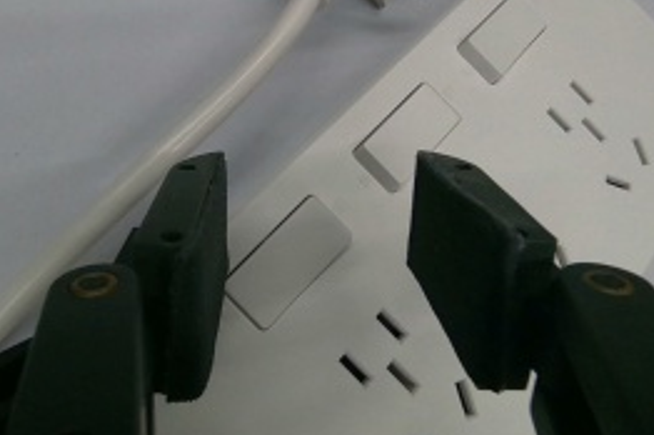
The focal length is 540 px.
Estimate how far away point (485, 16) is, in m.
0.150
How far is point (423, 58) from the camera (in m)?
0.141
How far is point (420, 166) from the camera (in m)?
0.099
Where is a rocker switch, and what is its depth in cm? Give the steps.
Pixel: (288, 261)
Edges: (239, 310), (333, 216)
Span in the image = √((333 − 239)² + (310 − 216)²) = 133 px
True span ≈ 2.9 cm
Depth = focal length × true span ÷ span in the image = 540 × 2.9 ÷ 133 = 11.8 cm
